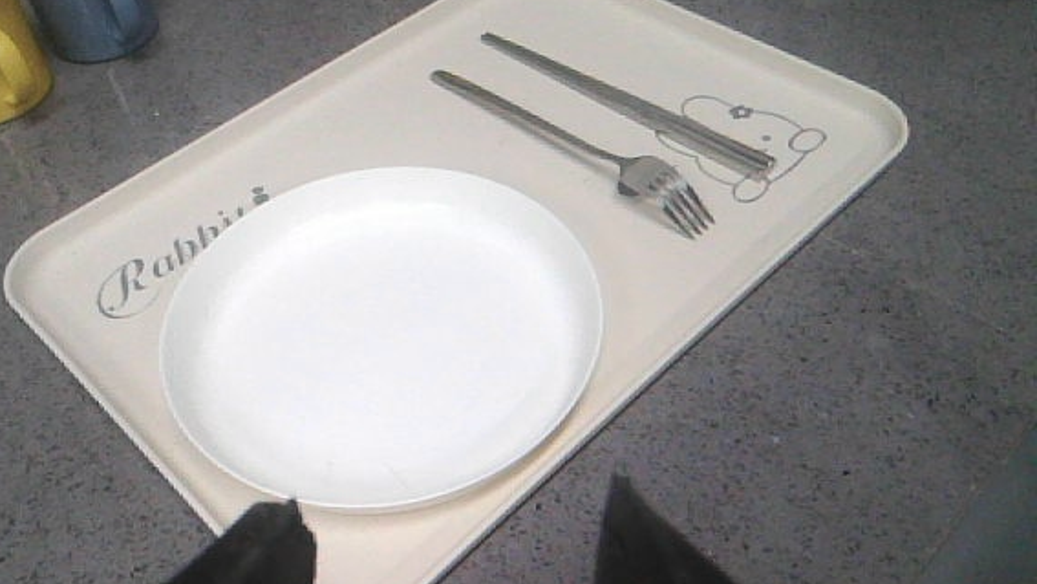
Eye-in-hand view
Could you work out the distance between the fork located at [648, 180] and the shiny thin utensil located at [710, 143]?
Roughly 1.8 inches
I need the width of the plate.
Roughly 7.1 inches
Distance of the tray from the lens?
Roughly 16.8 inches
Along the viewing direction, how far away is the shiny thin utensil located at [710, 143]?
Roughly 17.9 inches
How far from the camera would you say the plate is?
Roughly 15.3 inches
